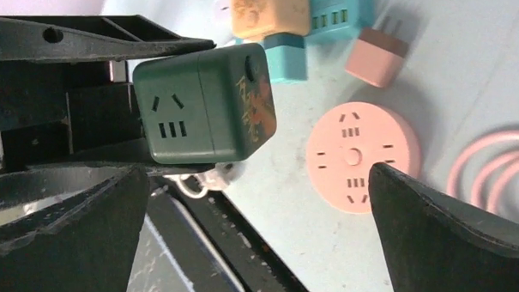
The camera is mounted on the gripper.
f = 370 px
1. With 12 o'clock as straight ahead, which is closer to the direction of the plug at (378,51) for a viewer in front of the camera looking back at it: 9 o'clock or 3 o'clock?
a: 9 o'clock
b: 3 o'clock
a: 9 o'clock
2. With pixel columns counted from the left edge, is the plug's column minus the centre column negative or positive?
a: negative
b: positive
b: positive
